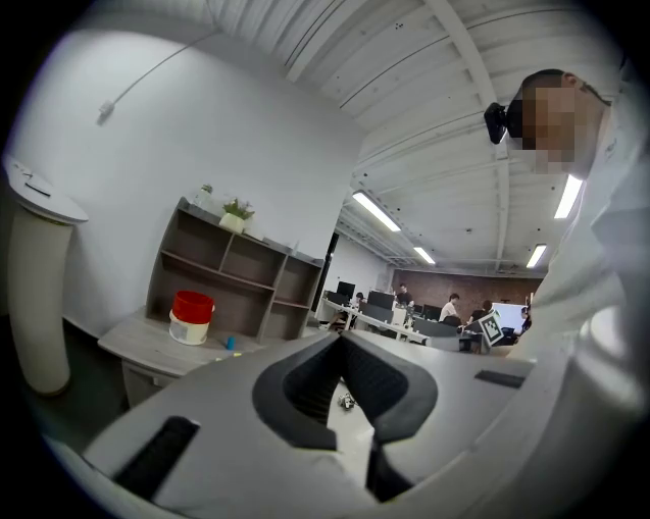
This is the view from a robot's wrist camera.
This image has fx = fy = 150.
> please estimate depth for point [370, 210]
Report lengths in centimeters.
223.0 centimeters
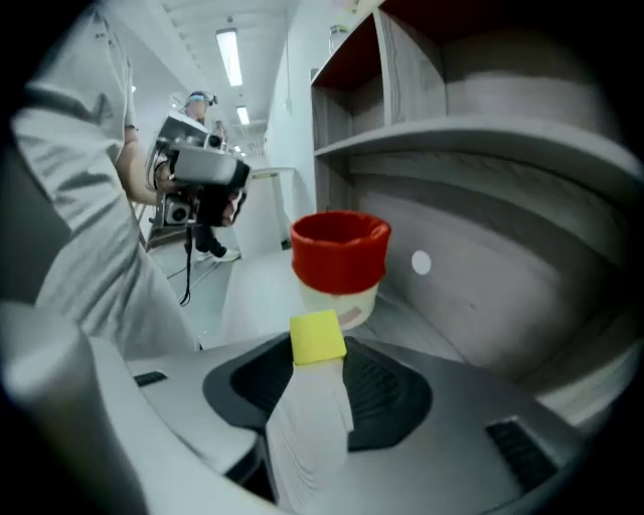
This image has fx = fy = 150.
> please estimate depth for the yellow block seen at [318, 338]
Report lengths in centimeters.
9.8 centimeters
